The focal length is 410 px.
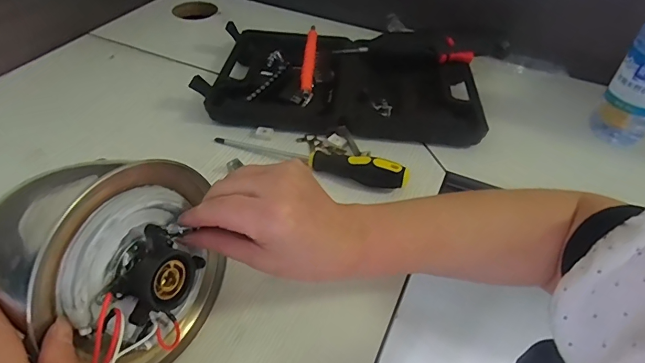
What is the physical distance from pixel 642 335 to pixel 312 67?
0.455 metres

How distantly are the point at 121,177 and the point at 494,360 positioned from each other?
2.305 feet

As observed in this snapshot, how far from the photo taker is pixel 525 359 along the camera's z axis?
19.94 inches

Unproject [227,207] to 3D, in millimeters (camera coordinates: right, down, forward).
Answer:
(-57, 16, 249)

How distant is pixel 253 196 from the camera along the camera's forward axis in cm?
24.7

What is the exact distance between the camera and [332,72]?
572 millimetres

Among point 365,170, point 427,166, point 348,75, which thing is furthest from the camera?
point 348,75

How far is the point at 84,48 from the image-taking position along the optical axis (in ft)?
2.070

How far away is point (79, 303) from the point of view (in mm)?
225

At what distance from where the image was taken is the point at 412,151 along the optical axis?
0.485 m

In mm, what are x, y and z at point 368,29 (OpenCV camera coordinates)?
(81, -264, 716)

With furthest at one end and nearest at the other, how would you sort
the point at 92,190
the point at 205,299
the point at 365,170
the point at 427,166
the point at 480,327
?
the point at 480,327, the point at 427,166, the point at 365,170, the point at 205,299, the point at 92,190

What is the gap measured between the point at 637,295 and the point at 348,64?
42.9 cm

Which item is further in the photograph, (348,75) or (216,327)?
(348,75)

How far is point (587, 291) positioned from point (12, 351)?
0.323 meters

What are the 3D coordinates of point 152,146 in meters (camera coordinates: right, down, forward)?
(-0.199, -0.042, 0.484)

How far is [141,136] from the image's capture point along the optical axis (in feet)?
1.620

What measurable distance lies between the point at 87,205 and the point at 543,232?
313mm

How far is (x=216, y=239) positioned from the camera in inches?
10.59

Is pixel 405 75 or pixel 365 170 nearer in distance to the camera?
pixel 365 170

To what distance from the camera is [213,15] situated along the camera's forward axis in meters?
0.758

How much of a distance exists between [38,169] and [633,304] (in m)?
0.536
